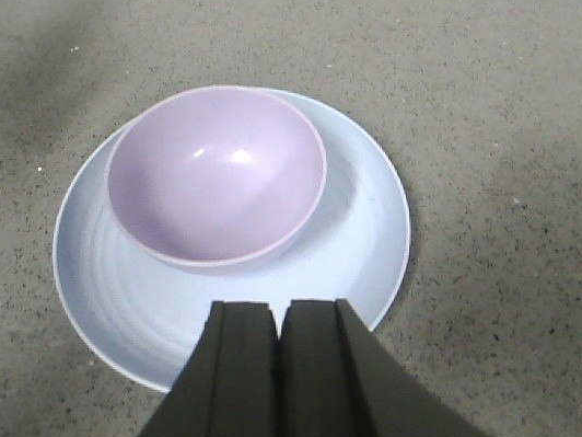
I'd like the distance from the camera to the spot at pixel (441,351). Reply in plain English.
From the viewpoint of this photo, the spot at pixel (441,351) is 32.2 centimetres away.

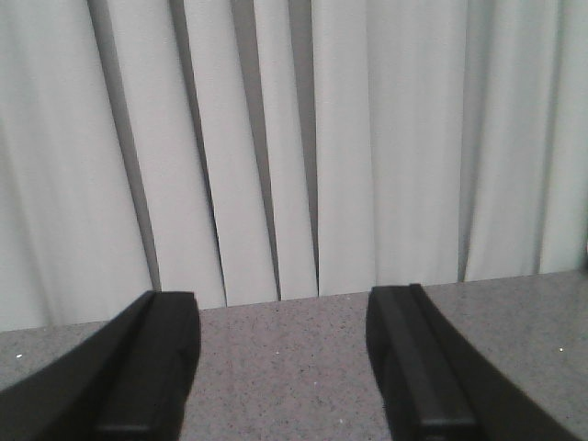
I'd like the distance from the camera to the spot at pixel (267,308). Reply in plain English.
From the viewpoint of this photo, the spot at pixel (267,308) is 69.0 centimetres away.

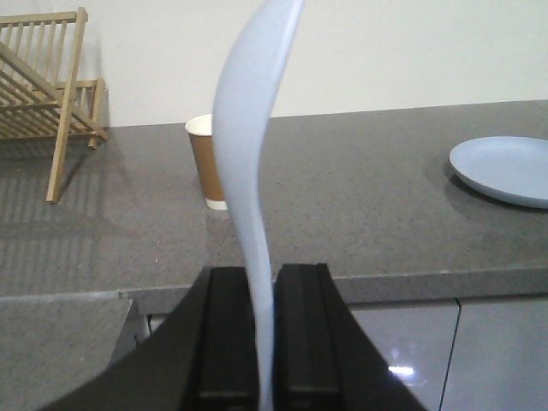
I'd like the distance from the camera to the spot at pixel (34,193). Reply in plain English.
From the viewpoint of this photo, the spot at pixel (34,193) is 74.1 centimetres away.

